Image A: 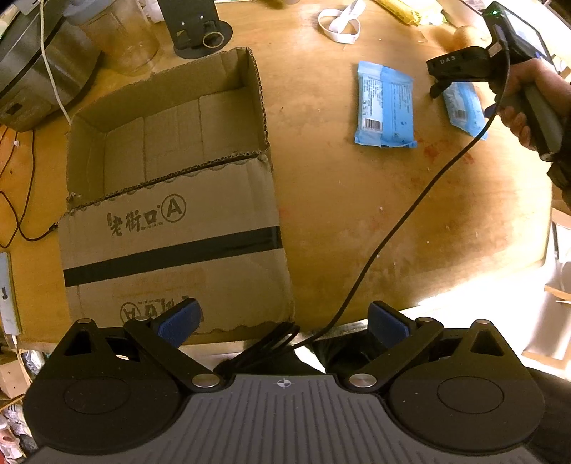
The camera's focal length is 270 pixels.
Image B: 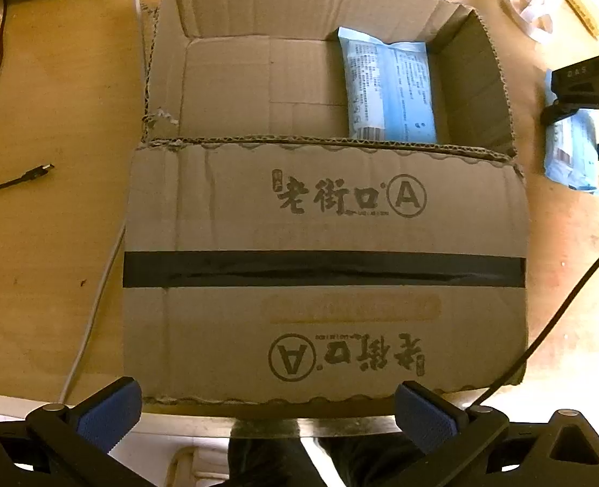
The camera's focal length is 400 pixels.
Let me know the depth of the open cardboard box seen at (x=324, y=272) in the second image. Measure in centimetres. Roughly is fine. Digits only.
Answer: 19
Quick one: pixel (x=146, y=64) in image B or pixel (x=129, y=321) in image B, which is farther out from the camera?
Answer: pixel (x=146, y=64) in image B
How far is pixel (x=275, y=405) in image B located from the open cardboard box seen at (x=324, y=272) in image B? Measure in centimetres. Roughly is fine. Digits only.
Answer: 7
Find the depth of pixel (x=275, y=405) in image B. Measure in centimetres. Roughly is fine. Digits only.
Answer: 18
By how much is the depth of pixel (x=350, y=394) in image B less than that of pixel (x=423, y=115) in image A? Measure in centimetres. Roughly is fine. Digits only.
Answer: 10
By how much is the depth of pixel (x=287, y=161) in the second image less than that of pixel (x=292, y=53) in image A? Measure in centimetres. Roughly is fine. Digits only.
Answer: 10
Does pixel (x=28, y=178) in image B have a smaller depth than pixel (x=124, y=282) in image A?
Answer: no
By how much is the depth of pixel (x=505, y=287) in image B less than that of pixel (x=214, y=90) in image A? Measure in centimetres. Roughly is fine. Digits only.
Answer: 7
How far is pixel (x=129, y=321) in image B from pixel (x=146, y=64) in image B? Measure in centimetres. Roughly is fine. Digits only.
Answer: 21
